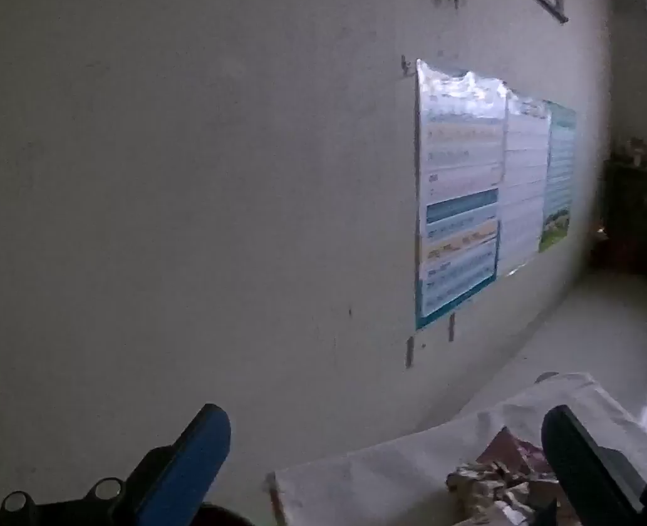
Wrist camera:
1. Which has the larger distance to the camera, the surface at (607,467) or the surface at (505,367)?
The surface at (505,367)
2. Which one is more in the foreground, the surface at (133,166) or the surface at (592,39)?
The surface at (133,166)
3. Say how far the surface at (54,344) is from the surface at (404,255). Use millimetres.
~625 mm
4. is the camera less than 250 mm away from the surface at (54,344)
Reply YES or NO.
NO
5. How far away from the viewer does the surface at (404,255) sit, in millimetres?
~751 mm
6. I'm wondering how far the surface at (322,438) is from the surface at (505,367). Use millimetres.
~856 mm
